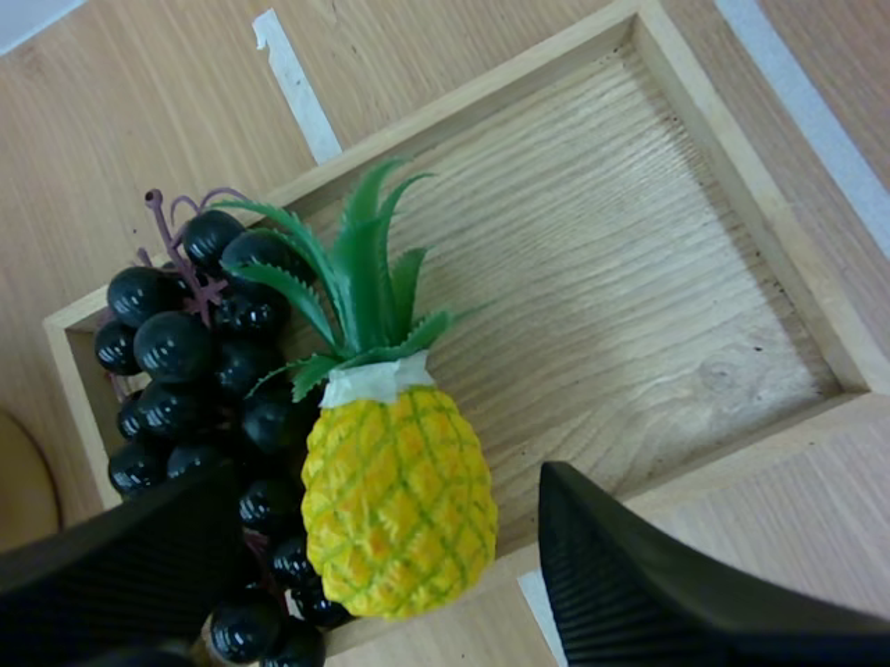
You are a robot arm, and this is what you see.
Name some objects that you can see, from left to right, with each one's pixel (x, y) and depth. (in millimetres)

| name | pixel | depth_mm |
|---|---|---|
| round wooden object | [28, 499] | 215 |
| black grape bunch | [189, 350] | 155 |
| yellow toy pineapple | [399, 509] | 139 |
| wooden tray | [658, 321] | 187 |

